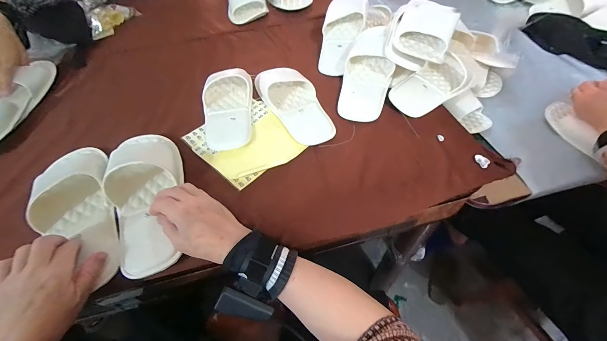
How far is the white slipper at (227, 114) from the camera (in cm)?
51.0
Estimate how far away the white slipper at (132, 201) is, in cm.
39.7
